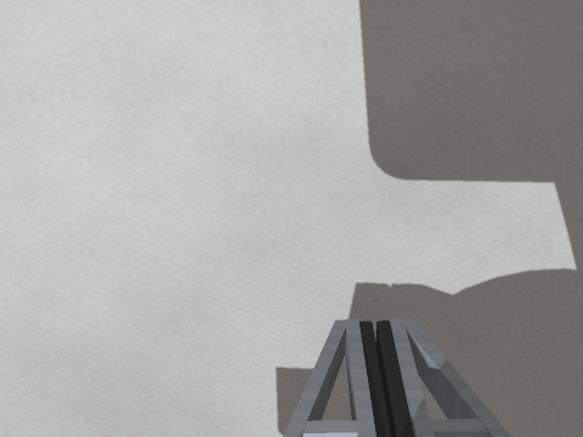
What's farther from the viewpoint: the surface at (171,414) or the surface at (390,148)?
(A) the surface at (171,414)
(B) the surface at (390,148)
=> A
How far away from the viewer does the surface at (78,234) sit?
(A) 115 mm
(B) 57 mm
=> A
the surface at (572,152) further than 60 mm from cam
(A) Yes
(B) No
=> A
